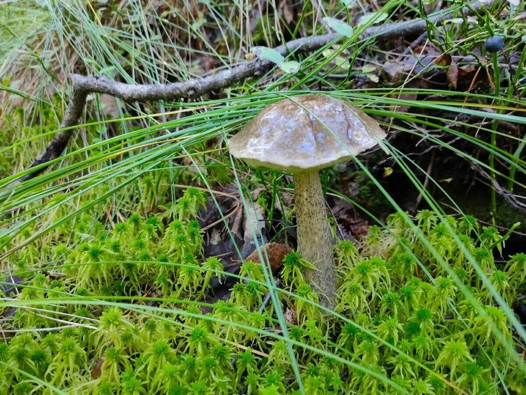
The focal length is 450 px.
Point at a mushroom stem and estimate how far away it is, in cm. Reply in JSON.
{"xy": [314, 234], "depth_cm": 27.8}
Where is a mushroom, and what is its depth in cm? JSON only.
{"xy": [304, 156], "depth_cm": 22.3}
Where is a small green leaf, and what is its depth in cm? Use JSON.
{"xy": [268, 54], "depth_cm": 28.0}
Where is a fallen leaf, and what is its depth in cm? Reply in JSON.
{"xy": [271, 253], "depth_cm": 30.5}
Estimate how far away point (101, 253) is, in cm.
29.4
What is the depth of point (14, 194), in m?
0.27
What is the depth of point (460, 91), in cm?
33.4
